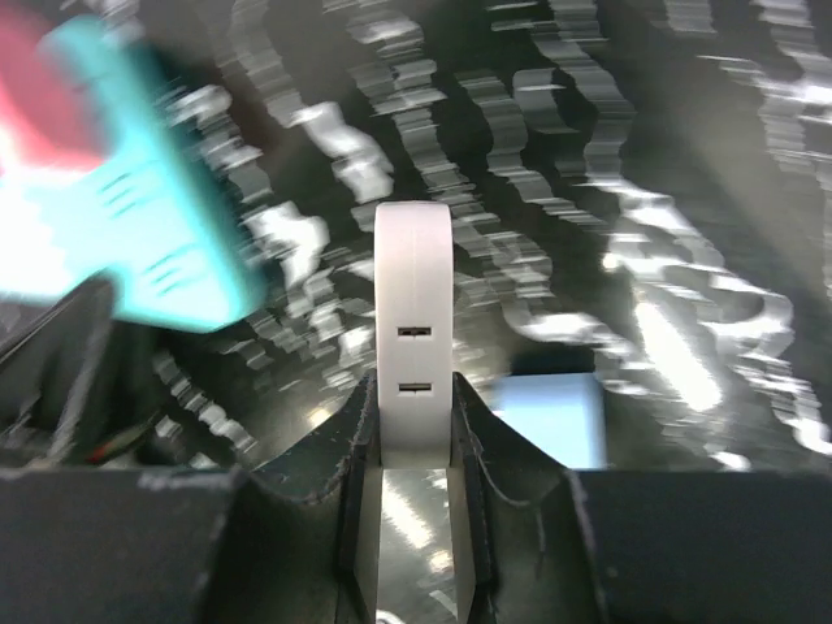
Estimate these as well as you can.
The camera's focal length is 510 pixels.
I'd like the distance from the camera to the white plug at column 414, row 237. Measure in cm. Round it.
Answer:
approximately 11 cm
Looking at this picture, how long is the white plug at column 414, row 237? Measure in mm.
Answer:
approximately 62 mm
